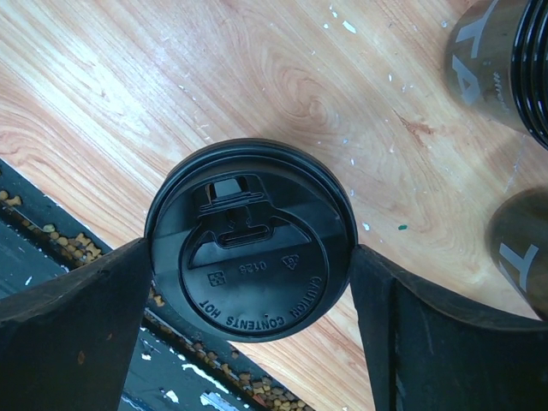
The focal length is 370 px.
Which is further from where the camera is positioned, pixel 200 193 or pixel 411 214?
pixel 411 214

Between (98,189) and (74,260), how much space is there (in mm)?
73

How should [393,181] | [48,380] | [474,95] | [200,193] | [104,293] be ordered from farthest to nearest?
[393,181] > [474,95] > [200,193] > [104,293] > [48,380]

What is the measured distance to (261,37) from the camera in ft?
0.70

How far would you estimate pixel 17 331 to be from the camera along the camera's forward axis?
69mm

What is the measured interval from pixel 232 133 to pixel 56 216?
0.15 meters

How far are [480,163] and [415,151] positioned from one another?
0.04 meters

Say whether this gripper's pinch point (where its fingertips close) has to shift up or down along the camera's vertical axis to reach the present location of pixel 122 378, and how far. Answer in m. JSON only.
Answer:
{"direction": "down", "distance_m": 0.039}

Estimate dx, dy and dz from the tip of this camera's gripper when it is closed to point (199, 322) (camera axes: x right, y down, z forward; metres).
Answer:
(-0.021, 0.031, 0.001)

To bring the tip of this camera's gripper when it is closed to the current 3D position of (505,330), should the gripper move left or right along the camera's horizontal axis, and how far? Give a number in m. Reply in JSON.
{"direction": "right", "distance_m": 0.044}

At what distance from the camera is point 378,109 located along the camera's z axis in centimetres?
22.7

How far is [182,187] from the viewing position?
13.4 cm

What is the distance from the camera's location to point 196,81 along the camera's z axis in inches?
8.68

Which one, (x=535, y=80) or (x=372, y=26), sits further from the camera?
(x=372, y=26)

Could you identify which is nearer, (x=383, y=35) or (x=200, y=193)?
(x=200, y=193)

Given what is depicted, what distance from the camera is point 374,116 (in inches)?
9.01

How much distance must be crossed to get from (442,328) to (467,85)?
152mm

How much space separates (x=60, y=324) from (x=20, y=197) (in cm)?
22.9

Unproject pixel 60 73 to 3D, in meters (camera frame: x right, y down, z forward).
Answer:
(-0.130, -0.080, 0.218)

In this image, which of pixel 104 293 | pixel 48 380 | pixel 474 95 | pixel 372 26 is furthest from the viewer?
pixel 372 26

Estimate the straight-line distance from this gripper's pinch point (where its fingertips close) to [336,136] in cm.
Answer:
11.4

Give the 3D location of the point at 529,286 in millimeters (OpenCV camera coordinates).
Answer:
(137, 43, 200)

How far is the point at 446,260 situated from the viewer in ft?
0.86

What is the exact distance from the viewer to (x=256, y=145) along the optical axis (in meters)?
0.14

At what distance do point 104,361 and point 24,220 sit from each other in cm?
21.2

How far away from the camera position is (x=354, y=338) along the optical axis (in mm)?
284

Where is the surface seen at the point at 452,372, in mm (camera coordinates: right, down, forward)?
(32, 30, 67)
